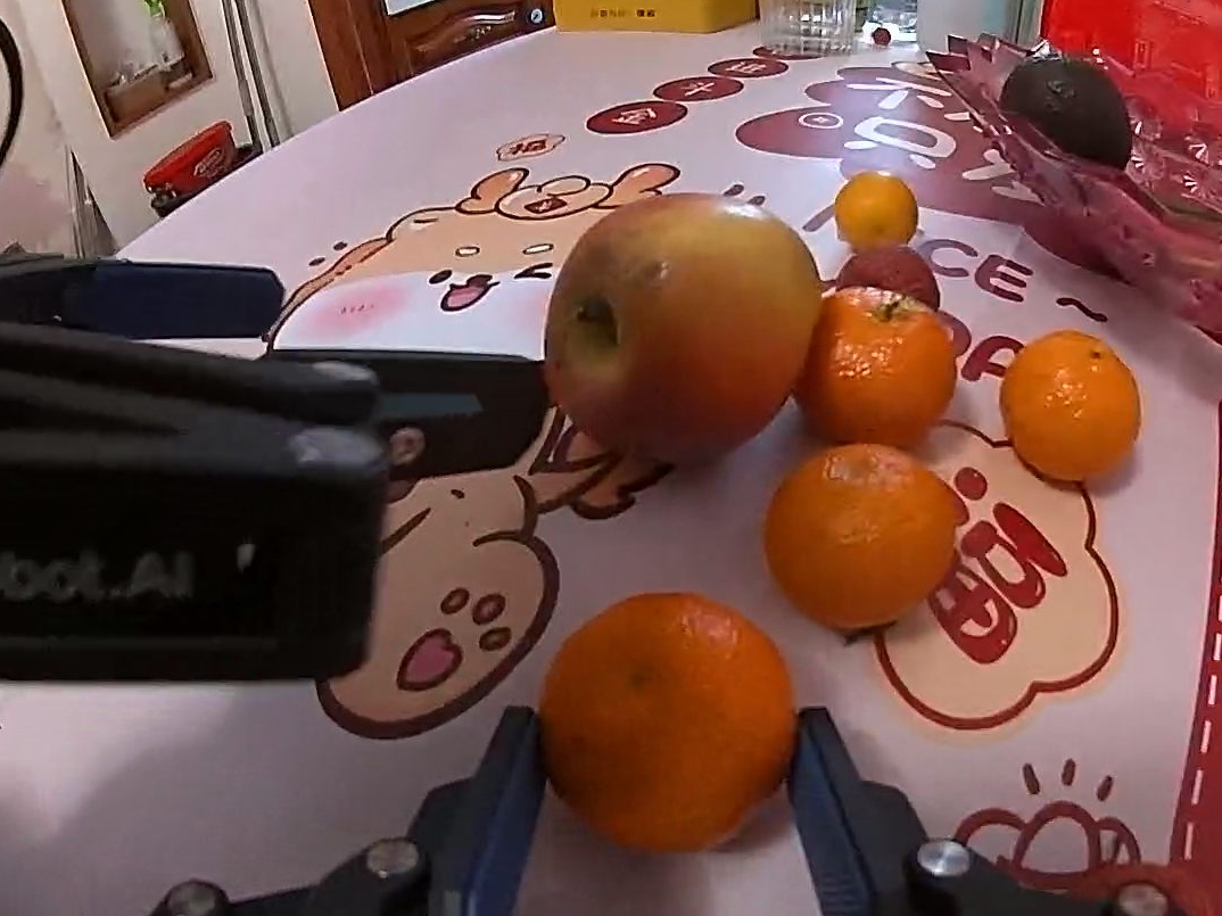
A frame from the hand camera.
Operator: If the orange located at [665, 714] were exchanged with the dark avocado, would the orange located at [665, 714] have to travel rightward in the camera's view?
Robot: yes
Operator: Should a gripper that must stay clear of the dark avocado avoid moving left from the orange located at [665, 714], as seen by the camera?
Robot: no
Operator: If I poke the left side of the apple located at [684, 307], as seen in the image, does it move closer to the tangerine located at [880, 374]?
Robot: yes
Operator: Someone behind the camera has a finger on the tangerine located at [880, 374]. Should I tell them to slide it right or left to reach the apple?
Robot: left
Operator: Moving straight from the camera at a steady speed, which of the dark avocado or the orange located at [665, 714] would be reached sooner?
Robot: the orange
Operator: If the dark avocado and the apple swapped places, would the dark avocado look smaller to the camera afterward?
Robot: no
